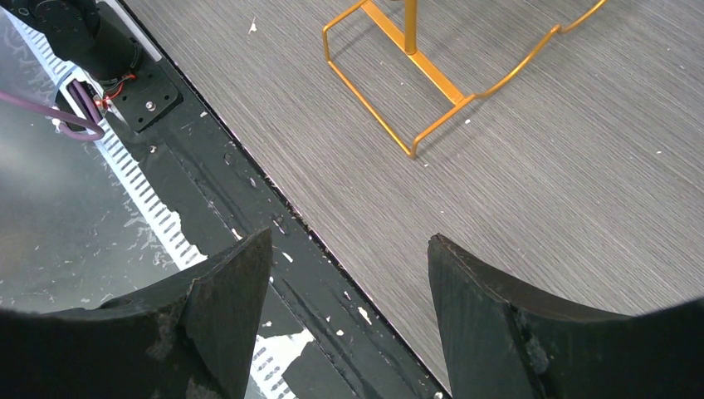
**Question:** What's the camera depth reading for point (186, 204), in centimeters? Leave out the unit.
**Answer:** 38.9

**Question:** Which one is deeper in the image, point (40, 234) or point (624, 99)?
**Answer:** point (40, 234)

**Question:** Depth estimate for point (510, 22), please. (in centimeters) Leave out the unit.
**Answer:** 38.1

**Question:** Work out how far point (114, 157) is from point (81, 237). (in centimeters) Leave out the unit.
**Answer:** 9.7

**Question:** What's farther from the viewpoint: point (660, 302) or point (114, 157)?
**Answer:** point (114, 157)

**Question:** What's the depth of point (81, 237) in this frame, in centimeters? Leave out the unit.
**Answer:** 40.0

